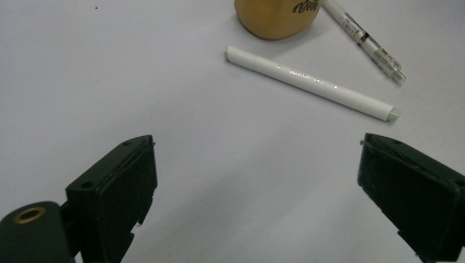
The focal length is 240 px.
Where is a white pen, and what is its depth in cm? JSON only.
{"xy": [317, 86], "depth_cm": 18.8}
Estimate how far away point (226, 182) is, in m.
0.151
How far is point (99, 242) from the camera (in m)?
0.061
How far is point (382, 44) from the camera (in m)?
0.243
